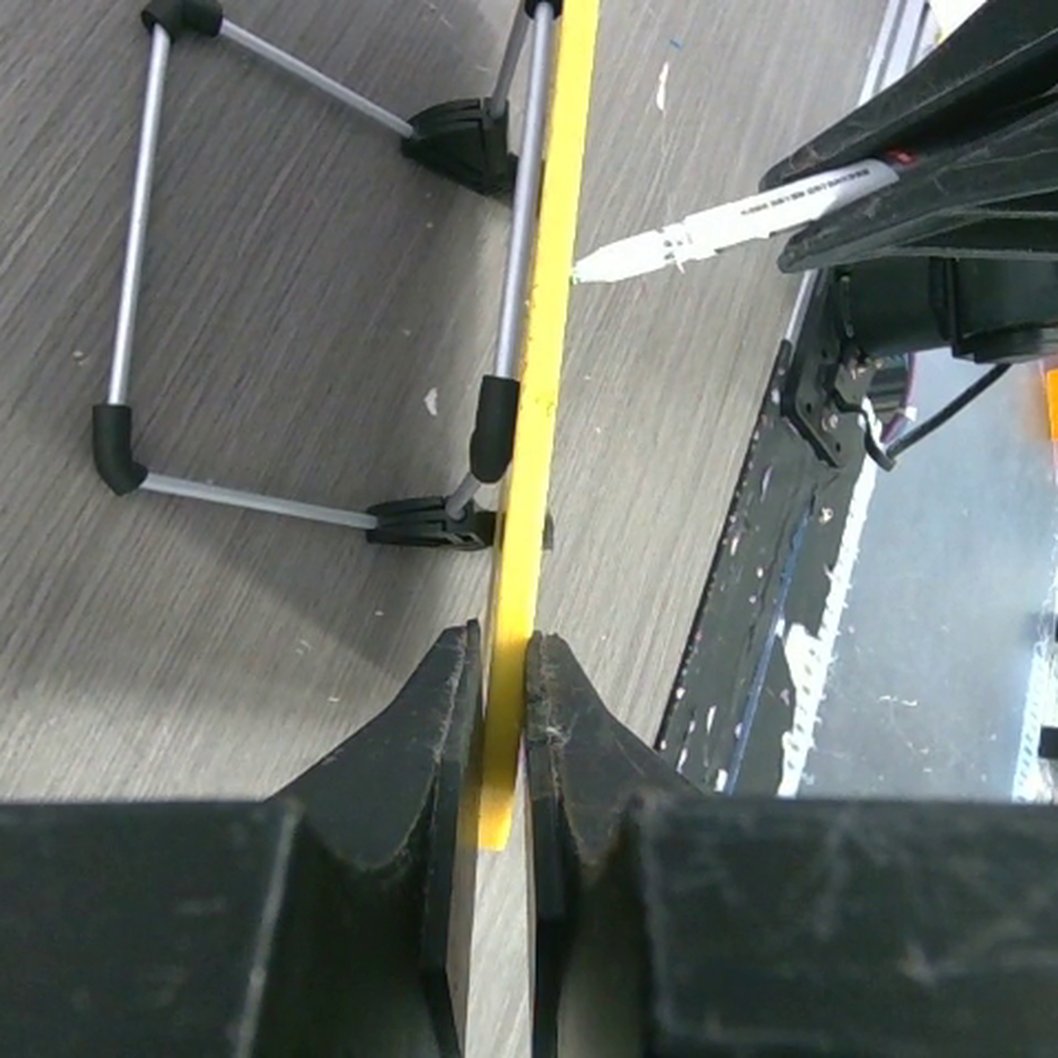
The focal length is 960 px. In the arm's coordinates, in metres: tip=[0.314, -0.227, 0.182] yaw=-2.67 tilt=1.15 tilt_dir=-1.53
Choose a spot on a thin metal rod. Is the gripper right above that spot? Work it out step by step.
Thin metal rod: at (327, 82)
Where the gripper would land: (96, 641)
Offset right in the picture ≈ 0.065 m
Offset up in the picture ≈ 0.192 m
Picture right, in the arm's axes = (cos(yaw), sin(yaw)) = (cos(-2.67), sin(-2.67)) = (-0.891, -0.454)
Picture up, in the arm's axes = (-sin(yaw), cos(yaw)) = (0.454, -0.891)
Move = offset right × picture right + offset up × picture up = 0.065 × (-0.891, -0.454) + 0.192 × (0.454, -0.891) = (0.029, -0.201) m
Target = tip + move = (0.314, -0.227) + (0.029, -0.201) = (0.343, -0.428) m
Length of the move = √(0.029² + (-0.201)²) = 0.203 m
Lined up (within 0.02 m)? 0.203 ≥ 0.02, so no
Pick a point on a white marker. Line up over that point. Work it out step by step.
White marker: at (741, 221)
Where the gripper would land: (96, 641)
Offset right in the picture ≈ 0.077 m
Offset up in the picture ≈ 0.094 m
Picture right, in the arm's axes = (cos(yaw), sin(yaw)) = (cos(-2.67), sin(-2.67)) = (-0.891, -0.454)
Picture up, in the arm's axes = (-sin(yaw), cos(yaw)) = (0.454, -0.891)
Move = offset right × picture right + offset up × picture up = 0.077 × (-0.891, -0.454) + 0.094 × (0.454, -0.891) = (-0.026, -0.119) m
Target = tip + move = (0.314, -0.227) + (-0.026, -0.119) = (0.288, -0.346) m
Length of the move = √((-0.026)² + (-0.119)²) = 0.122 m
Already lined up (within 0.02 m)? 0.122 ≥ 0.02, so no
